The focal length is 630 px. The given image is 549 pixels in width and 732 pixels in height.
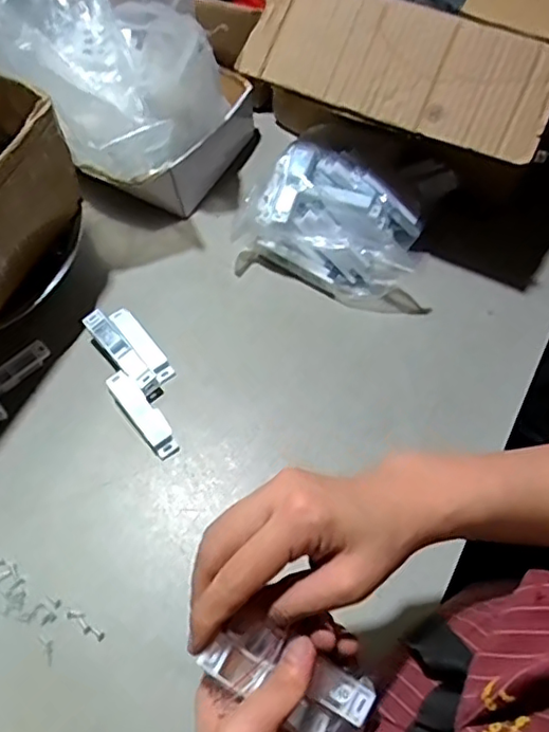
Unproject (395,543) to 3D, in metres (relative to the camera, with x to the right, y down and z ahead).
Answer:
(0.064, 0.094, 0.332)

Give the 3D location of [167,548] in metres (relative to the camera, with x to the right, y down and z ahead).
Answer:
(-0.090, 0.154, 0.530)

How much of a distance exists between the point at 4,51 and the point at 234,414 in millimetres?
366

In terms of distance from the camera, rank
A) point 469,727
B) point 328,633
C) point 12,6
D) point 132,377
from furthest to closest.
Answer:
1. point 12,6
2. point 132,377
3. point 328,633
4. point 469,727

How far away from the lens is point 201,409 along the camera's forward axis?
23.24 inches

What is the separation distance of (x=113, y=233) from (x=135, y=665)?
43.3cm

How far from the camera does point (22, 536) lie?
52.7cm

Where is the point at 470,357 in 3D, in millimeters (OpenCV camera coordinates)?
(196, -9, 632)

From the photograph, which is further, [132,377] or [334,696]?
[132,377]

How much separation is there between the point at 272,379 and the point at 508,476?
10.90 inches

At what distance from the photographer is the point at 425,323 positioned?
0.65 meters

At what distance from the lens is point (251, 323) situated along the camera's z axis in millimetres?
634

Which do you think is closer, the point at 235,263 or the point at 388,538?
the point at 388,538

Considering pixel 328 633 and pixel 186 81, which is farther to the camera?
pixel 186 81

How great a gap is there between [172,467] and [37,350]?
17.4 cm

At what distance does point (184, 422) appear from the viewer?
58.2 centimetres

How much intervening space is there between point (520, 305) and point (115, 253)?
435mm

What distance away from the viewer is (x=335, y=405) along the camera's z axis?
1.983ft

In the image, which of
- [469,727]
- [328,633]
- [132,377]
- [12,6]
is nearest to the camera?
[469,727]

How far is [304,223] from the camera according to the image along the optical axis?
63.6cm

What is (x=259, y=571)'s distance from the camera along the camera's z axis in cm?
31.1

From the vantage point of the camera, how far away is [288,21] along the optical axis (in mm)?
587

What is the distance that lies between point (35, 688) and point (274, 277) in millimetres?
427
